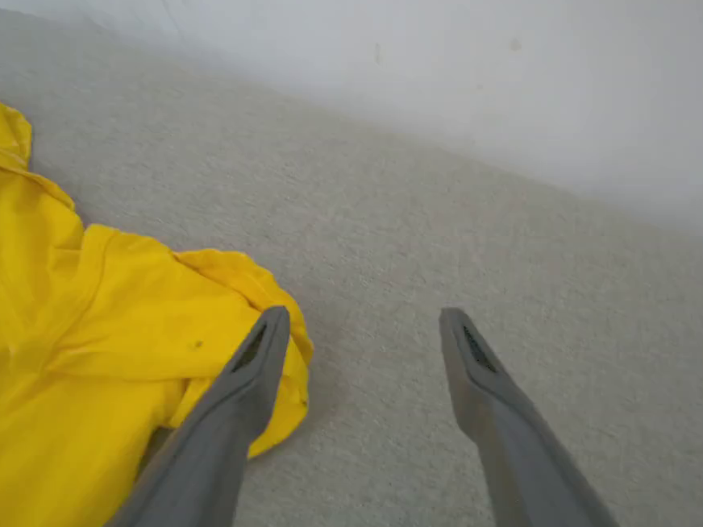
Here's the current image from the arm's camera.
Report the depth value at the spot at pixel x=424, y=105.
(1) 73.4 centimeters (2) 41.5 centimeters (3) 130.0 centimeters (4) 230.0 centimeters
(2)
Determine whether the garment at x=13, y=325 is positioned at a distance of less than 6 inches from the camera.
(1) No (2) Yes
(1)
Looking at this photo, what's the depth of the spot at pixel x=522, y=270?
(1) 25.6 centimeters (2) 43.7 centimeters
(1)
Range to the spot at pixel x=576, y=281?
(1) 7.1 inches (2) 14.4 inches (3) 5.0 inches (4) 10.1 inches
(4)
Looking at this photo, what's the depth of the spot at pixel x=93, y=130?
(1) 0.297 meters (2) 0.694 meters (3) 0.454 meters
(1)
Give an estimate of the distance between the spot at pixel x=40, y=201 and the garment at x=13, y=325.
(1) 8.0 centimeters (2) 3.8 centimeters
(1)
